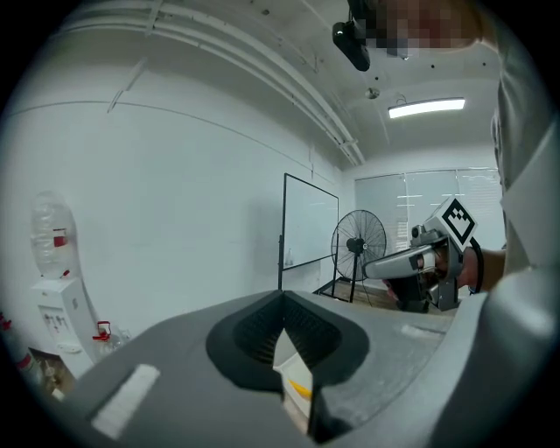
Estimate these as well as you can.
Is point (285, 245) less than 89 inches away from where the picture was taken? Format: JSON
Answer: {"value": true}
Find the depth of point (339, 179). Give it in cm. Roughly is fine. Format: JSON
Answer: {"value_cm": 263}
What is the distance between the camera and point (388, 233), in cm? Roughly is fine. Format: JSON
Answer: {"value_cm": 208}
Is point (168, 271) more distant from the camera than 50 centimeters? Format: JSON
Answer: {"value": true}
